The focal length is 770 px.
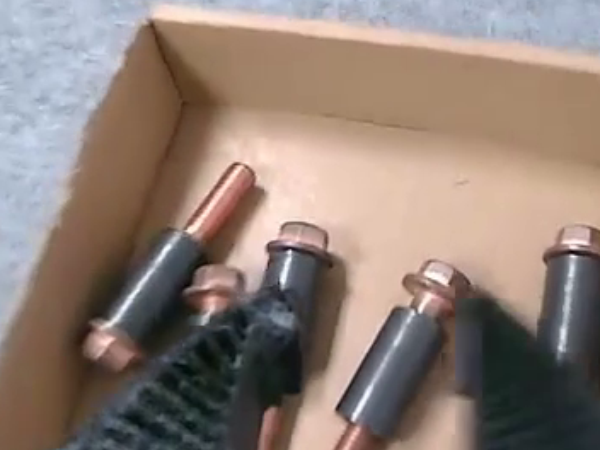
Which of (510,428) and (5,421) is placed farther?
(5,421)

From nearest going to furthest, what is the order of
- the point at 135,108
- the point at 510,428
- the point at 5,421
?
1. the point at 510,428
2. the point at 5,421
3. the point at 135,108

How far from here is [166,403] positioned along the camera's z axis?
10.4 centimetres

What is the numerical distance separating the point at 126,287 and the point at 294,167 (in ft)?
0.21

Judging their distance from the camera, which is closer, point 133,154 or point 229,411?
point 229,411

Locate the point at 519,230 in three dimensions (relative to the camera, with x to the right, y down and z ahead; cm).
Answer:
(6.5, 0.2, 22.7)

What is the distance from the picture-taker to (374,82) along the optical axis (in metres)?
0.24

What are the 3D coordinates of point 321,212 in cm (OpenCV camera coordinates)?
(0.7, -0.4, 24.3)

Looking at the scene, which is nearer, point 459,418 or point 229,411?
point 229,411

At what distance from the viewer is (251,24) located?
0.773ft

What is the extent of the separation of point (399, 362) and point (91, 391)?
0.295 feet

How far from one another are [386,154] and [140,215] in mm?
80

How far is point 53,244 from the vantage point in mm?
215

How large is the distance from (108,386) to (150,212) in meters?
0.06

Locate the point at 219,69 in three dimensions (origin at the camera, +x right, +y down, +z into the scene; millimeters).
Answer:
(-26, -50, 251)

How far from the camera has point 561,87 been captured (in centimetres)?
21.6

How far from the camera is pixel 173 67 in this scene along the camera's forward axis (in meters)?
0.26

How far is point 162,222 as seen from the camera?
253mm

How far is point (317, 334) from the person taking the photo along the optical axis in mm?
228

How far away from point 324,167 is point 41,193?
9.5cm

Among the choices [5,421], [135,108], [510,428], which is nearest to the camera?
[510,428]

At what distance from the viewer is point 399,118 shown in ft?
0.80

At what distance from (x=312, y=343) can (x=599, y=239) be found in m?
0.09
